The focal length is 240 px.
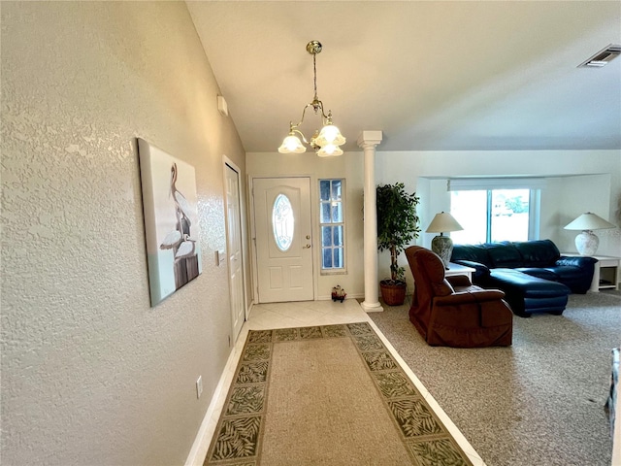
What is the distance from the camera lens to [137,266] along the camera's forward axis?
3.28 ft

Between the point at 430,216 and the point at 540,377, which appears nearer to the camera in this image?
the point at 540,377

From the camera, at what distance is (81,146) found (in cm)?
75

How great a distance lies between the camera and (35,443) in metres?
0.57

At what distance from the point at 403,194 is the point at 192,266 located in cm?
321

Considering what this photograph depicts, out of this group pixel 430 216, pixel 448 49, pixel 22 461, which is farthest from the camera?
pixel 430 216

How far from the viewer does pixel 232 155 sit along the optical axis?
2.84m

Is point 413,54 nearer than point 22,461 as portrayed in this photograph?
No

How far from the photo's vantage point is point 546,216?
4.74m

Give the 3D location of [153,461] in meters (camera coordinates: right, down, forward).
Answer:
(-0.68, 1.00, 1.06)

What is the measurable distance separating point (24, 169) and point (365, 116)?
10.0 ft

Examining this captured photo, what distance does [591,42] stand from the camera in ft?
6.73

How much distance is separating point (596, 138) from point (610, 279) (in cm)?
234

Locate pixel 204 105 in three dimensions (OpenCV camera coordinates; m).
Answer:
(-0.84, -1.01, 1.93)

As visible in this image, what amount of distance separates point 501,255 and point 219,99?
15.7 feet

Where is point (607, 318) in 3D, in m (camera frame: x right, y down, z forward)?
(3.61, 1.04, 2.97)

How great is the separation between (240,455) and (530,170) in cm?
556

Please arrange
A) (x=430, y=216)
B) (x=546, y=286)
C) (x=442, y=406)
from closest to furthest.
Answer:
(x=442, y=406), (x=546, y=286), (x=430, y=216)

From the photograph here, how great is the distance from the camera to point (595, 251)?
4020 millimetres

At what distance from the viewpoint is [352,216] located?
397cm

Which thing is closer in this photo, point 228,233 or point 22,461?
point 22,461

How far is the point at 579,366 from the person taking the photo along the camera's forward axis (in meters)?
2.13

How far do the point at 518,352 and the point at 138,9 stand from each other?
374 cm
